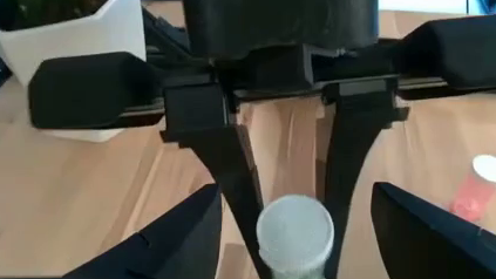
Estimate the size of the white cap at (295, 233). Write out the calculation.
True size ≈ 2.6 cm
Opposite edges: (295, 195), (295, 271)
Size in the image = 271 - 195 = 76 px
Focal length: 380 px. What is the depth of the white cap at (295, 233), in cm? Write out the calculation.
Depth = focal length · true size / size in the image = 380 · 2.6 / 76 = 13.0 cm
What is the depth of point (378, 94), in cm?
15.2
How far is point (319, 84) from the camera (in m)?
0.153
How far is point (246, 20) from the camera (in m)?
0.102
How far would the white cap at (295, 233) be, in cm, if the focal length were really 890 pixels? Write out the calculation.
Depth = focal length · true size / size in the image = 890 · 2.6 / 76 = 30.4 cm
